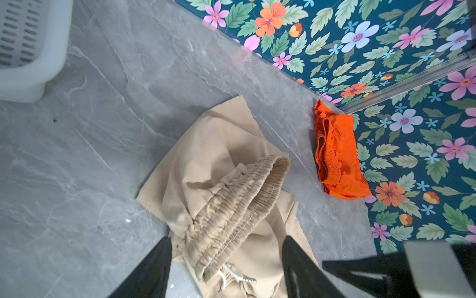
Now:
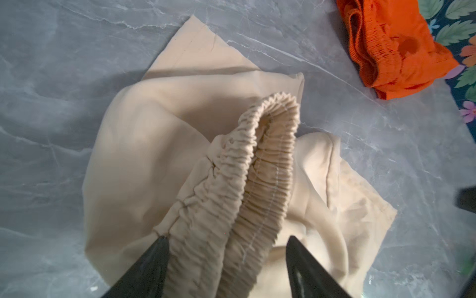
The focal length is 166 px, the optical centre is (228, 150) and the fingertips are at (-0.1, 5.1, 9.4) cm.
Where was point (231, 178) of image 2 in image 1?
[256, 179]
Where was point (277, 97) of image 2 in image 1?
[284, 156]
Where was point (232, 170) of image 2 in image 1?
[258, 176]
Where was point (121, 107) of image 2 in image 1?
[206, 125]
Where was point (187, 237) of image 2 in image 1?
[227, 197]
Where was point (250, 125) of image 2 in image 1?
[271, 161]
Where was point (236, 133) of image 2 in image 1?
[261, 163]
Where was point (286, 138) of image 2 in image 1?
[279, 175]
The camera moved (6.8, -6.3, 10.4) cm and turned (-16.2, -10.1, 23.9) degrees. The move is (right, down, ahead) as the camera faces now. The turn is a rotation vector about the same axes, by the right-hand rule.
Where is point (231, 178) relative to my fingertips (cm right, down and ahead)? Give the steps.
In image 1: (256, 179)
Lens distortion: small
With the camera's turn undone = (256, 179) rotated by (16.2, 10.1, -23.9) degrees = (287, 112)
Disparity in y = 112 - 178 = -66 px
Pixels from centre = 112 - 150 = -38 px
Depth = (focal length × move down - pixels from centre × move ahead) / disparity = (166 × (-6.3) - (-38) × 10.4) / (-66) = (-1045.8 - (-395.2)) / (-66) = -650.6 / (-66) = 9.9 cm
Right of the camera ≈ 0.1 cm
Down from the camera ≈ 1.5 cm
Offset = (right, down, depth) - fingertips = (0.1, 1.5, 9.9) - (-0.1, 5.1, 9.4) = (0.2, -3.6, 0.5) cm
Would closing now pinch that exact spot? no
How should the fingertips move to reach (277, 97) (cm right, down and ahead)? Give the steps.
In image 1: (284, 156)
Lens distortion: small
With the camera's turn undone = (284, 156) rotated by (16.2, 10.1, -23.9) degrees = (309, 74)
Disparity in x = 309 - 277 = 32 px
Pixels from centre = 309 - 228 = 81 px
Depth = (focal length × move right - pixels from centre × move ahead) / disparity = (166 × 6.8 - 81 × 10.4) / 32 = (1128.8 - 842.4) / 32 = 286.4 / 32 = 8.9 cm
Right of the camera ≈ 2.7 cm
Down from the camera ≈ -2.7 cm
Offset = (right, down, depth) - fingertips = (2.7, -2.7, 8.9) - (-0.1, 5.1, 9.4) = (2.8, -7.8, -0.5) cm
Would closing now pinch that exact spot? no
